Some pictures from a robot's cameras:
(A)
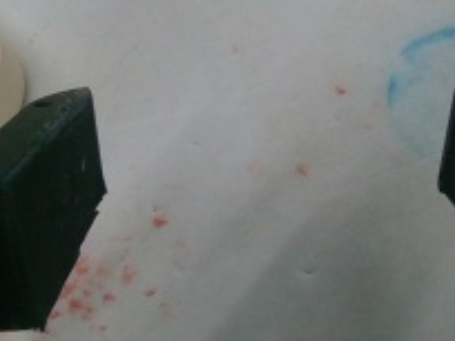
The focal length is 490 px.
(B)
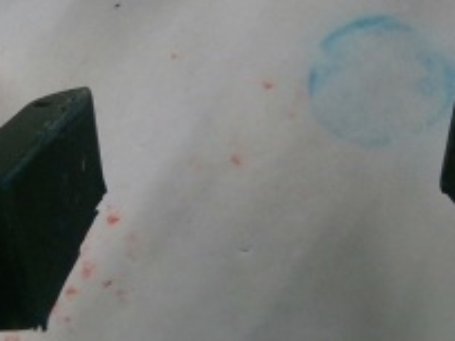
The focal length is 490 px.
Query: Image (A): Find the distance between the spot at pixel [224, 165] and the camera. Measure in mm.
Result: 150
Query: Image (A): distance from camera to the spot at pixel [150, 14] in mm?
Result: 188
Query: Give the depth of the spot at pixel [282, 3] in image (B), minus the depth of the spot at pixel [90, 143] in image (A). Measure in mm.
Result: 73
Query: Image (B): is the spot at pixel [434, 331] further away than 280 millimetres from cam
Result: No
